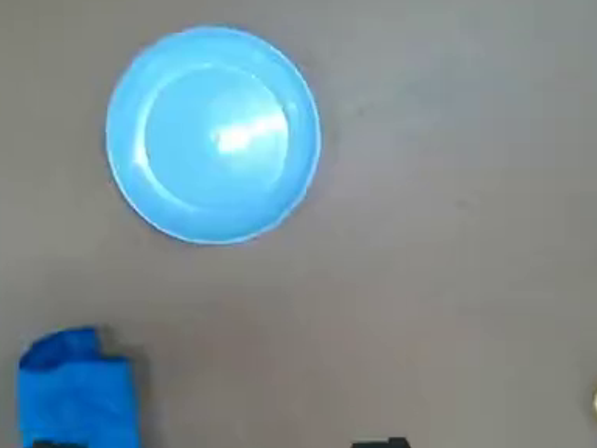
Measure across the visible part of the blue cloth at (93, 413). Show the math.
Real size ≈ 11.3 cm
Edge pixels: (21, 425), (137, 407)
Apparent size = √((137 - 21)² + (425 - 407)²) = 117 px
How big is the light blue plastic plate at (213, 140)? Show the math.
Real size ≈ 19.8 cm
Edge pixels: (212, 27), (212, 243)
Apparent size = 243 - 27 = 216 px
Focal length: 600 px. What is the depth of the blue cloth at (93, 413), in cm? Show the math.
Depth = focal length · real size / apparent size = 600 · 11.3 / 117 = 57.9 cm
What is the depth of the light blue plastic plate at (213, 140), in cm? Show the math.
Depth = focal length · real size / apparent size = 600 · 19.8 / 216 = 55.0 cm
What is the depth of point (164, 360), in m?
0.613
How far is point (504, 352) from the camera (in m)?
0.609
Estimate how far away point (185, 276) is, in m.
0.599
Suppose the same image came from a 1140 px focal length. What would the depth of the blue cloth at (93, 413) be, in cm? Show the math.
Depth = focal length · real size / apparent size = 1140 · 11.3 / 117 = 110.1 cm
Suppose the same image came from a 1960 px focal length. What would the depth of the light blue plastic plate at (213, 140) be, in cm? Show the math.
Depth = focal length · real size / apparent size = 1960 · 19.8 / 216 = 179.7 cm
